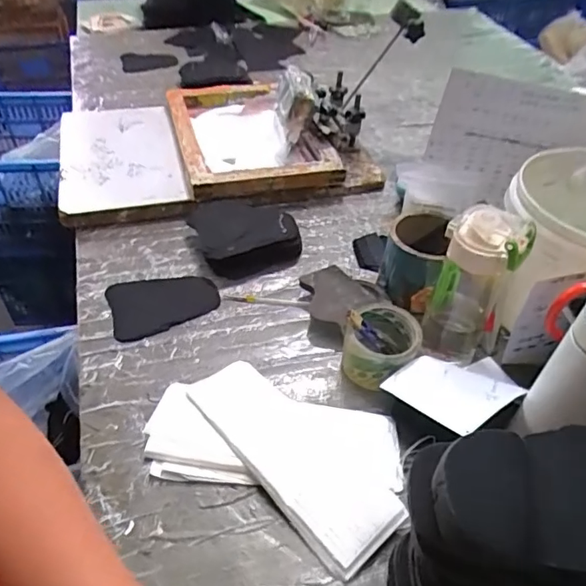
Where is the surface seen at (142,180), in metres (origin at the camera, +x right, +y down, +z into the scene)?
(-0.255, -0.192, 0.883)

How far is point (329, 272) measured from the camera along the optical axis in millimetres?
748

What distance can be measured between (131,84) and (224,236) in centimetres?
57.8

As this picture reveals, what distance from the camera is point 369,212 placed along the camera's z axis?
0.89 m

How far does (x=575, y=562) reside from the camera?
12.50 inches

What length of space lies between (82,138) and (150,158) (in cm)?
15.8

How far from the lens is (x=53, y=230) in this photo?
140.2 cm

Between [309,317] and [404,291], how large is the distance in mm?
143

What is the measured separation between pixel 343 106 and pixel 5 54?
183.5cm

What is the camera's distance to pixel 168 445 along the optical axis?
558 millimetres

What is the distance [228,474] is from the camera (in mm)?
547

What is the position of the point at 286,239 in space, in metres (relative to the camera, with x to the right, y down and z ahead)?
(-0.011, -0.081, 0.785)

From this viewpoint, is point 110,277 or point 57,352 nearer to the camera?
point 110,277

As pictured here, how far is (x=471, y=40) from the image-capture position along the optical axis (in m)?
1.40

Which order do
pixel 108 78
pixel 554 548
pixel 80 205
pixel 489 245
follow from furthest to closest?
pixel 108 78
pixel 80 205
pixel 489 245
pixel 554 548

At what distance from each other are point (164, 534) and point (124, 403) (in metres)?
0.16

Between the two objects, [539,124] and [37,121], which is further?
[37,121]

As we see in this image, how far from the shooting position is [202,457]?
1.813ft

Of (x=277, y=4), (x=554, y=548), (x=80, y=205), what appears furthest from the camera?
(x=277, y=4)

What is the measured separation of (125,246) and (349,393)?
415 mm

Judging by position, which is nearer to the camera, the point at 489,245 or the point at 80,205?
the point at 489,245

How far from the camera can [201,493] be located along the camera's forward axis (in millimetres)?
538

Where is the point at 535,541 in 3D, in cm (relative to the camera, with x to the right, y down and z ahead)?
(15.3, 15.8, 33.0)
